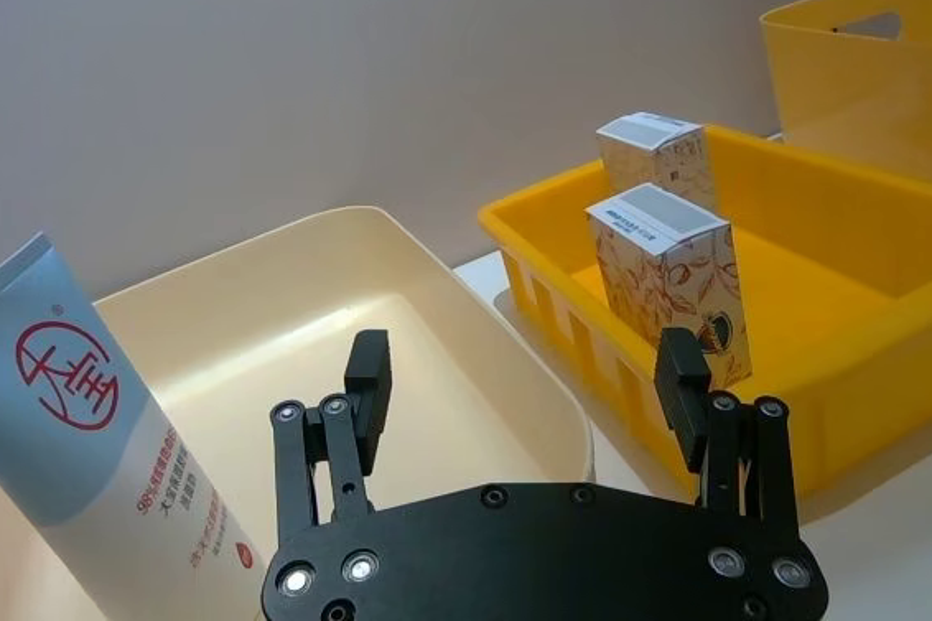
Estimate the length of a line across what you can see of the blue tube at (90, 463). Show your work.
Real size ≈ 5.2 cm
Opposite edges: (21, 511), (163, 415)
Size in pixels = √((163 - 21)² + (511 - 415)²) = 171 px
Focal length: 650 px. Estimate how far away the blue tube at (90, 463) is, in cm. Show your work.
Distance from the camera = focal length · real size / size in pixels = 650 · 5.2 / 171 = 19.8 cm
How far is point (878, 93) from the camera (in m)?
0.393
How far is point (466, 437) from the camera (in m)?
0.335
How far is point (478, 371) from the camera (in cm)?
33.5
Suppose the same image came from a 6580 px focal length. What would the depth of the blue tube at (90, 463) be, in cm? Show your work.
Distance from the camera = focal length · real size / size in pixels = 6580 · 5.2 / 171 = 200.1 cm
